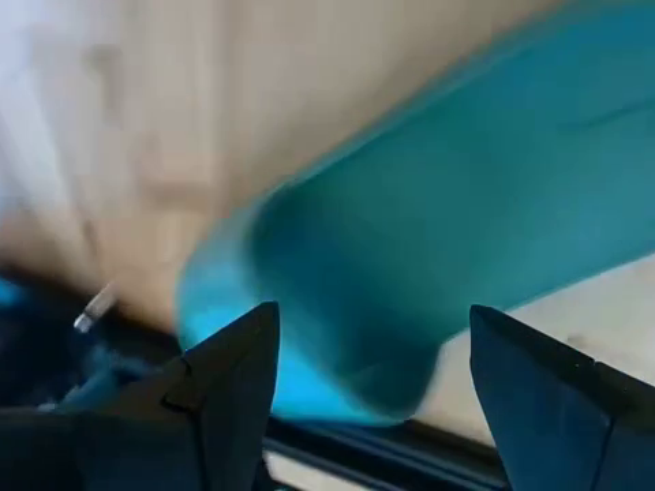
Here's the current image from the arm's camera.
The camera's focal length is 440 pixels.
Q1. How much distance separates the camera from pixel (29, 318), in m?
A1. about 0.292 meters

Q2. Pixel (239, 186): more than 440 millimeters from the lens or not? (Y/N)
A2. N

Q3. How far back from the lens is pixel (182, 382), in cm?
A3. about 6.6 centimeters

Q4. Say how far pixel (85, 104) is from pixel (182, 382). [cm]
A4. about 17.8 centimeters

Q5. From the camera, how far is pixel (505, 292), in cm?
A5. about 18.0 centimeters

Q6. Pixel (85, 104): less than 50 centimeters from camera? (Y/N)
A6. Y

